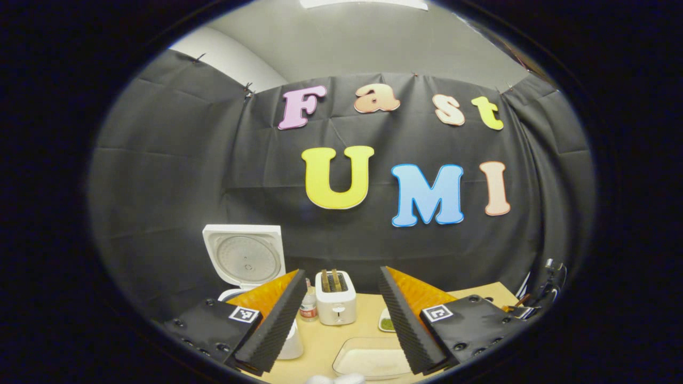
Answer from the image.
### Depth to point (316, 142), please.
896 millimetres

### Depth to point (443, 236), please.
722 millimetres

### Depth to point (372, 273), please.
795 millimetres

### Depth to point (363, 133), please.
846 millimetres

